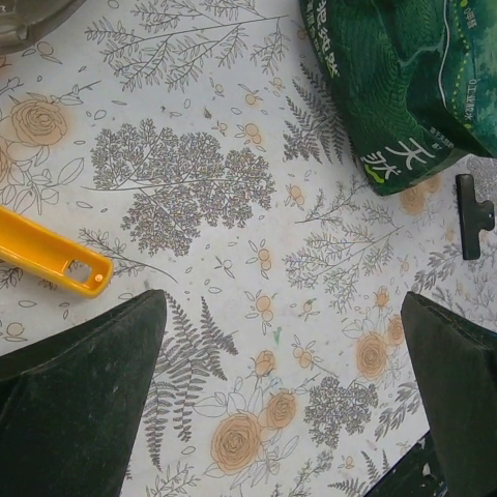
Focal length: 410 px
Suppose someone pokes the green bag at (437, 82) so it slides left in the picture; does it go away from the centre or toward the centre of the frame? Toward the centre.
Which side of the frame should the arm head for if it wants to touch the black clip: right or left? Right.
